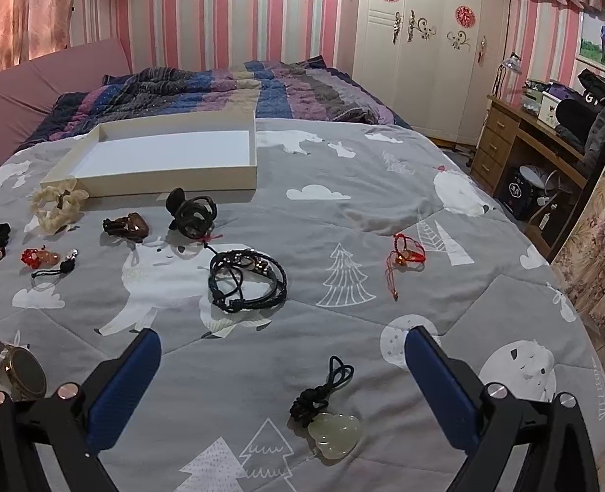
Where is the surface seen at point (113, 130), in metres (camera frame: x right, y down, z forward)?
(-0.379, -0.234, 0.477)

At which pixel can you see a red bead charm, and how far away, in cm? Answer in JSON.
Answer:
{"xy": [40, 256], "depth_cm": 23.6}

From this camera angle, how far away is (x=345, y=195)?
386mm

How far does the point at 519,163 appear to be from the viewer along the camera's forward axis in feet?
5.945

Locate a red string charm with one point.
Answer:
(406, 255)

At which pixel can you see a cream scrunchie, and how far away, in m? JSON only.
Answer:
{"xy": [57, 205], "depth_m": 0.287}

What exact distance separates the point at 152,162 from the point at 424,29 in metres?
2.659

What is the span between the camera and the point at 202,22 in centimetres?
217.6

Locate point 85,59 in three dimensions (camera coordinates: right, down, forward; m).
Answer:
(-1.768, -1.556, 1.588)

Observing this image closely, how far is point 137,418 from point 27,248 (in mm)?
274

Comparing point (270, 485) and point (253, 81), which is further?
point (253, 81)

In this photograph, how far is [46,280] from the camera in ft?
0.736

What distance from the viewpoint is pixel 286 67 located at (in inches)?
91.68

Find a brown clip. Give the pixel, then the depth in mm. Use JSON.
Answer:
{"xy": [127, 225], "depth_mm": 291}

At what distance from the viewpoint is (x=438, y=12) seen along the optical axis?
179.1cm

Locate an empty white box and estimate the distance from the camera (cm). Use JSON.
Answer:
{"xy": [165, 157], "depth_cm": 42.9}

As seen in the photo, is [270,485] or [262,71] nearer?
[270,485]

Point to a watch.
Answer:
(14, 369)

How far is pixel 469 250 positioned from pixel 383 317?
6.55 inches

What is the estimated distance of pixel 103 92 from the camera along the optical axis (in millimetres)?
1362

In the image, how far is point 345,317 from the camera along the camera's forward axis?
0.244 m

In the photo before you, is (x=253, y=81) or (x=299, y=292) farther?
(x=253, y=81)

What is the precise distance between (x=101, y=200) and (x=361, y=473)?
41.7cm
